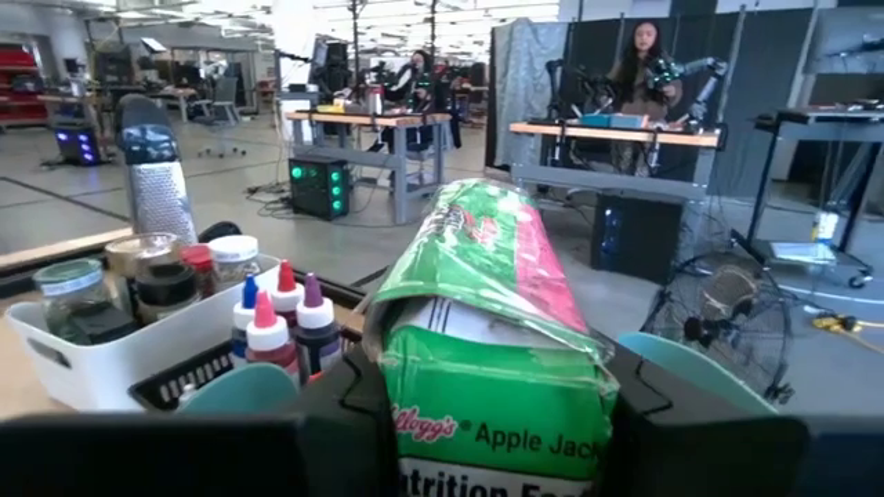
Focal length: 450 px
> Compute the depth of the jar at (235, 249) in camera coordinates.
The depth is 0.432 m.
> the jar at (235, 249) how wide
roughly 0.039 m
